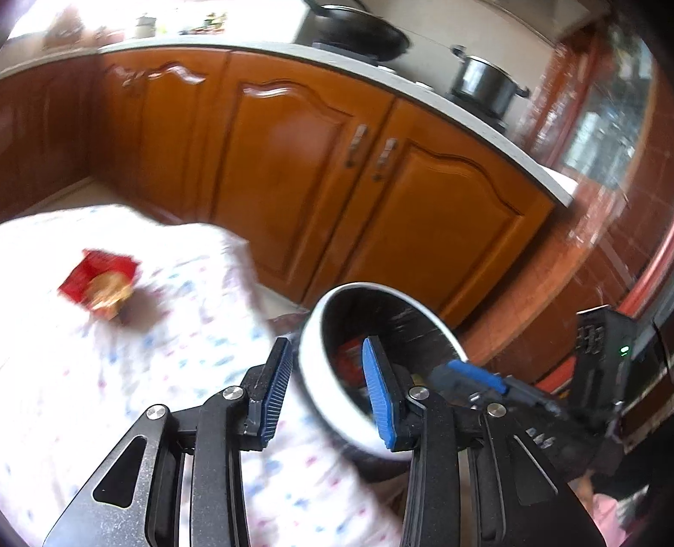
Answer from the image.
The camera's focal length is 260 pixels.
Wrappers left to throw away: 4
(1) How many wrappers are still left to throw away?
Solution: 4 wrappers
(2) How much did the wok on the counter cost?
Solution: The photo can't show what the wok cost.
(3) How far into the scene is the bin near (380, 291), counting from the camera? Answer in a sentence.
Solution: From the lens, the bin near (380, 291) is about 0.32 metres away.
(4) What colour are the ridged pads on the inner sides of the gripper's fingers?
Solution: Blue
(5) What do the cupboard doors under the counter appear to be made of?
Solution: Wood
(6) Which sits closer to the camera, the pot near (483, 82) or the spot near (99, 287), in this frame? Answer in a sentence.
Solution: Checking the pot near (483, 82) against the spot near (99, 287), the one with less depth is the spot near (99, 287).
